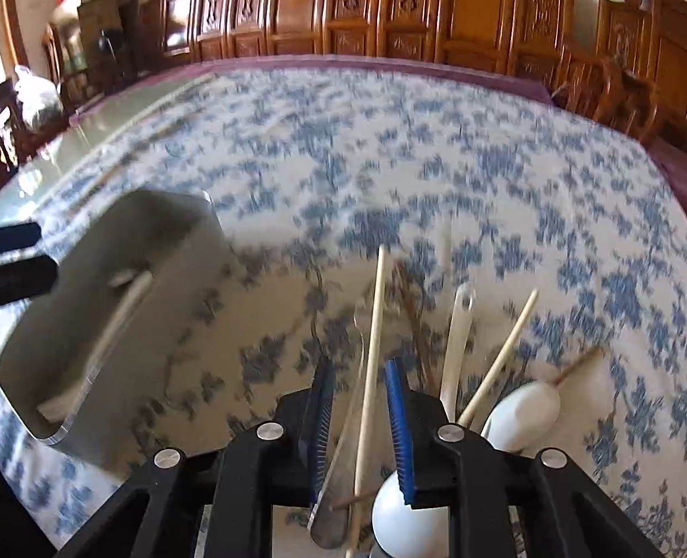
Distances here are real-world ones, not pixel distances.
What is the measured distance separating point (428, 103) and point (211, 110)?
0.359 meters

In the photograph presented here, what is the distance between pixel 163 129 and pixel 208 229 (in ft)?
1.270

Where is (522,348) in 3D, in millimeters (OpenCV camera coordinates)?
(119, 46, 199)

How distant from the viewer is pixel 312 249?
0.870 ft

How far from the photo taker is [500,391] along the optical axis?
182mm

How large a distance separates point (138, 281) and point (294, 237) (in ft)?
0.453

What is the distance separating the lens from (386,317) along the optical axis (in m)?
0.222

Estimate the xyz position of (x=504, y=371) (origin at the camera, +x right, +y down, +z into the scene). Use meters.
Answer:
(0.101, 0.058, 0.191)

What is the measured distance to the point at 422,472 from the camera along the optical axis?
2.60 inches

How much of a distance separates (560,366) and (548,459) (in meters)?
0.160

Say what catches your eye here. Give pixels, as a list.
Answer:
- clear utensil (337, 463)

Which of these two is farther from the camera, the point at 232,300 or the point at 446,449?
the point at 232,300

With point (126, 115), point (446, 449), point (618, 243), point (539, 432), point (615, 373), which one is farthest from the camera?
point (126, 115)

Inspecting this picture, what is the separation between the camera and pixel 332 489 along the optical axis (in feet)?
0.505

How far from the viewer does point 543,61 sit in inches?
33.17

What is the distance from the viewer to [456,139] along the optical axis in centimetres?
38.1

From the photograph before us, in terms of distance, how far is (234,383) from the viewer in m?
0.196

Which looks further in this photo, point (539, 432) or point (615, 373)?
point (615, 373)
